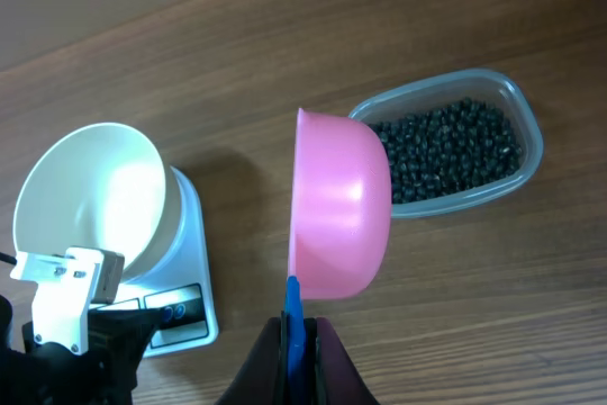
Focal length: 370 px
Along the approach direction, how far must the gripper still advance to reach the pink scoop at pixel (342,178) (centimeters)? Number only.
3.0

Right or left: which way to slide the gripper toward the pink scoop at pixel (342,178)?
right

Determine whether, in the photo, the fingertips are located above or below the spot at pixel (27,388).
above

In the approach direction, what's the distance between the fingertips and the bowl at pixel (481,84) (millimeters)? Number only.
274

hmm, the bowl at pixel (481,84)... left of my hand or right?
right

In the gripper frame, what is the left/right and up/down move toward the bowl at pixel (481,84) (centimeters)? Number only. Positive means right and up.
16.4, 3.1

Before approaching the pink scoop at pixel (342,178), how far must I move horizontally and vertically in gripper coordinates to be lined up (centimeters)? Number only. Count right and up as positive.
1.3, 3.2

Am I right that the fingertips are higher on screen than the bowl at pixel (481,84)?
no

